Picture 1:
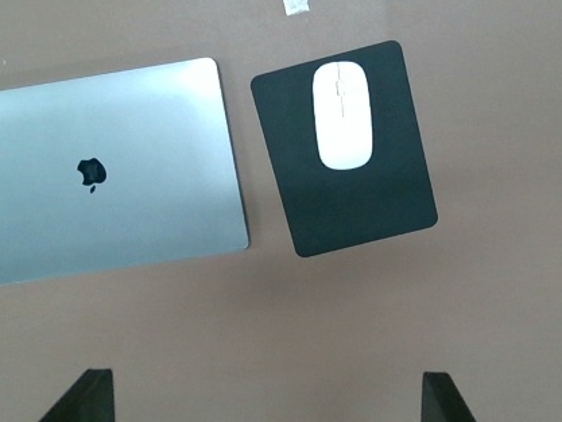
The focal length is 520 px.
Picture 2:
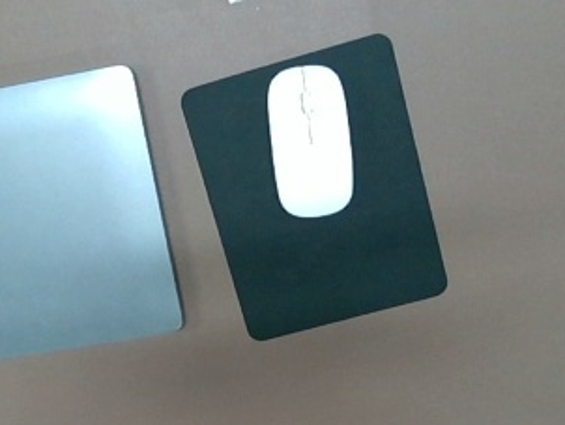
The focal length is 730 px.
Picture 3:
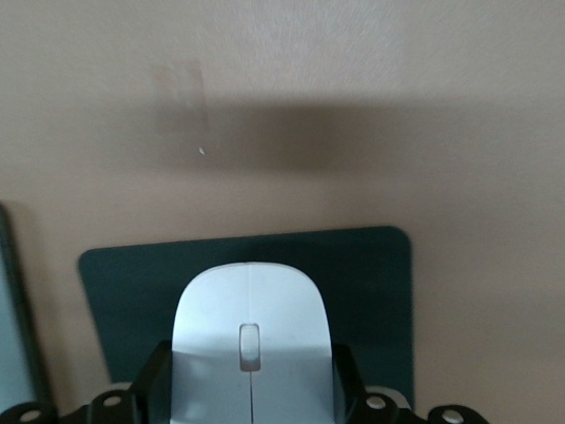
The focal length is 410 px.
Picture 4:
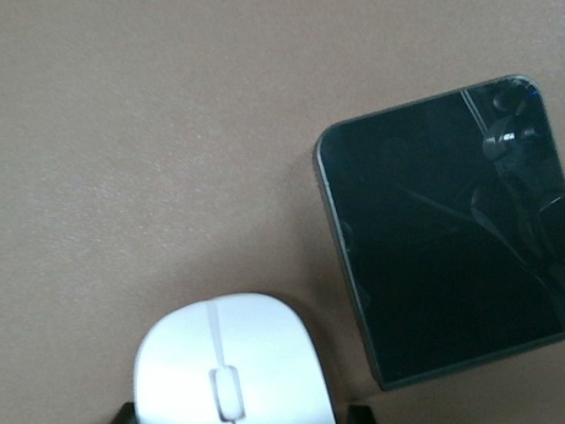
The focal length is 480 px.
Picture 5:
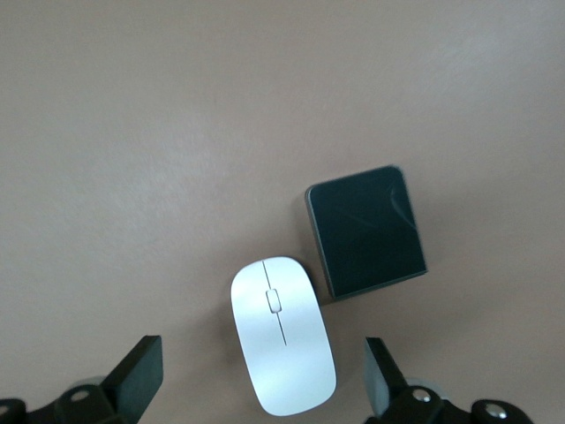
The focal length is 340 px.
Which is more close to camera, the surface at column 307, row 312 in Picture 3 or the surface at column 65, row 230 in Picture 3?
the surface at column 307, row 312 in Picture 3

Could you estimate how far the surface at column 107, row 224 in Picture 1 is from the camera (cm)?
58.4 centimetres

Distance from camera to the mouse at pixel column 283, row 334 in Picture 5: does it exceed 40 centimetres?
nope

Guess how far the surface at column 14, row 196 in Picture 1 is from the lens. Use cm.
58.1 centimetres

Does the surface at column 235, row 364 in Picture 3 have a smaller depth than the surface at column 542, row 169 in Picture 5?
yep

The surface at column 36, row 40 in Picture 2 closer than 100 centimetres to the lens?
yep

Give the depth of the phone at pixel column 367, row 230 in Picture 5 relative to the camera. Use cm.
24.1 centimetres

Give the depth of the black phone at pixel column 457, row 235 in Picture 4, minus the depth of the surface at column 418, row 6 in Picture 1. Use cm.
-37.7 centimetres

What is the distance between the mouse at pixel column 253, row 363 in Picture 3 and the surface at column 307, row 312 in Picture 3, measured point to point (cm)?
2.5 centimetres

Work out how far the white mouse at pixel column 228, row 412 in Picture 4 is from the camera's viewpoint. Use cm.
13.3 centimetres

